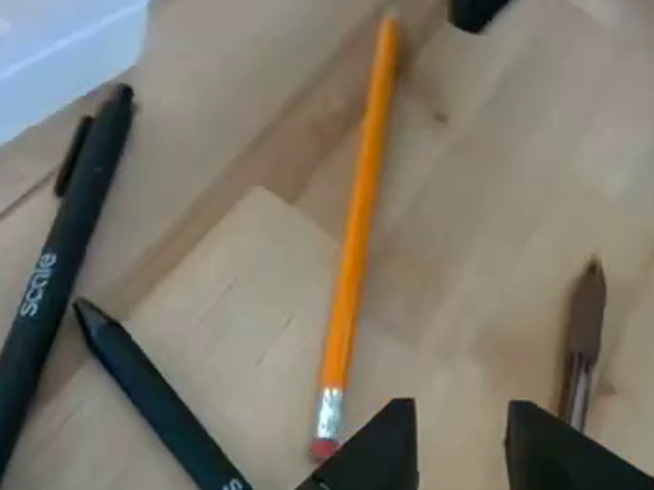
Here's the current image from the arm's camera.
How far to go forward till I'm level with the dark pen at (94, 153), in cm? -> approx. 9.1 centimetres
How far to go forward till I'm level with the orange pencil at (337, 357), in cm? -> approx. 7.3 centimetres
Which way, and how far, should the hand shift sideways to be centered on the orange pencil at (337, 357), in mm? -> left 32 millimetres
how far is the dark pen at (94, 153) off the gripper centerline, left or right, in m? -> left 0.104 metres
